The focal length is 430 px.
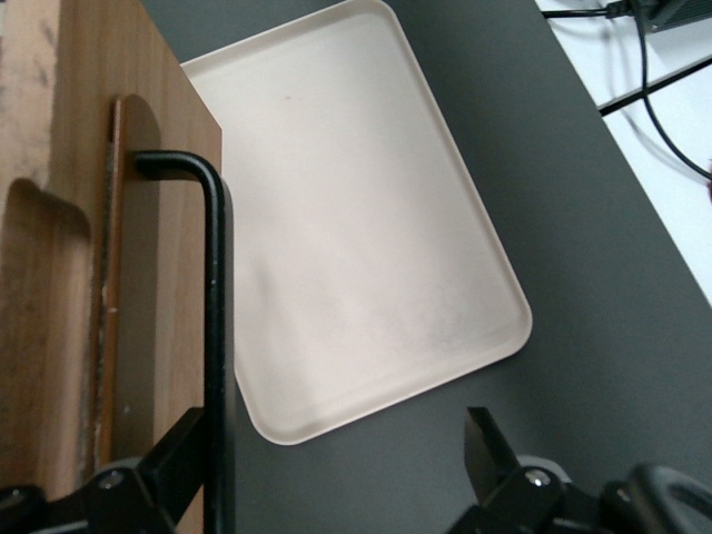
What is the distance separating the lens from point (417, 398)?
0.391 metres

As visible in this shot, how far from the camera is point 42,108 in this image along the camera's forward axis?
4.67 inches

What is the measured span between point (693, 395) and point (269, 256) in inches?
16.12

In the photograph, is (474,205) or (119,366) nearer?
(119,366)

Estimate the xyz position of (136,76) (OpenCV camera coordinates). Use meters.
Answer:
(-0.087, -0.074, 0.165)

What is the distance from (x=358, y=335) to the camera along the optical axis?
40.1 centimetres

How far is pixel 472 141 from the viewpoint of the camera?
0.419 meters

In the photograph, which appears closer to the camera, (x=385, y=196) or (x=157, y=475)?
(x=157, y=475)

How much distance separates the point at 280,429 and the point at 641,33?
0.527m

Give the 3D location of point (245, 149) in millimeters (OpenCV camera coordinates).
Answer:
(-115, -118, 427)

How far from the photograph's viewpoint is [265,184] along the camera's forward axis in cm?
42.2

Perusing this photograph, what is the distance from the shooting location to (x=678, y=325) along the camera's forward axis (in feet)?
1.285

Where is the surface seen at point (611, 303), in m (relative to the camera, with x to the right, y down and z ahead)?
(0.233, 0.033, 0.396)

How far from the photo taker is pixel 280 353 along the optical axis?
1.318 ft

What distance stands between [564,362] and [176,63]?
0.379 metres

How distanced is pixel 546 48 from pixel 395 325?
31.7cm

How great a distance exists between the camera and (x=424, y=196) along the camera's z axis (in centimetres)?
41.5

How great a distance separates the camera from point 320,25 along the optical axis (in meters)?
0.438

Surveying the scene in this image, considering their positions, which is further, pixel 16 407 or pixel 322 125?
pixel 322 125

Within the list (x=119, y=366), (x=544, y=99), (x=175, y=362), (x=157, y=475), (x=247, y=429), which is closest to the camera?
(x=157, y=475)

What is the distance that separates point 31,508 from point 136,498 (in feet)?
0.072

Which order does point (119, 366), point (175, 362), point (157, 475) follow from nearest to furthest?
point (157, 475) → point (119, 366) → point (175, 362)

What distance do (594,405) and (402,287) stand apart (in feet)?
0.667
